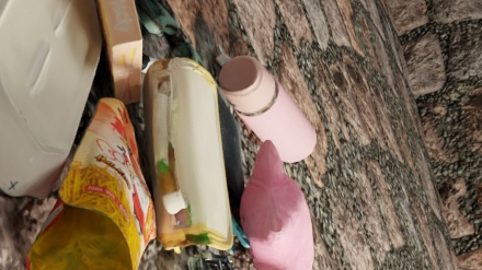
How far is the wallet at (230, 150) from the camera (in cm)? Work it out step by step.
Edge pixels: (222, 97), (238, 220)
Real size across the line of sight ~ 14.2 cm
Size in pixels = sqrt((238 - 222)**2 + (220 - 97)**2) = 124 px
Focal length ~ 1010 px
Distance from the camera = focal length * real size / size in pixels = 1010 * 14.2 / 124 = 115.7 cm
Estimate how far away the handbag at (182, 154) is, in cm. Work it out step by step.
Edge pixels: (176, 57), (195, 244)
Real size across the line of sight ~ 16.2 cm
Size in pixels = sqrt((195 - 176)**2 + (244 - 57)**2) = 188 px
Distance from the camera = focal length * real size / size in pixels = 1010 * 16.2 / 188 = 87.0 cm
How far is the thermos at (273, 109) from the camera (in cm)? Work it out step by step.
Edge pixels: (229, 59), (306, 158)
Real size across the line of sight ~ 16.1 cm
Size in pixels = sqrt((306 - 229)**2 + (158 - 59)**2) = 125 px
Distance from the camera = focal length * real size / size in pixels = 1010 * 16.1 / 125 = 130.1 cm
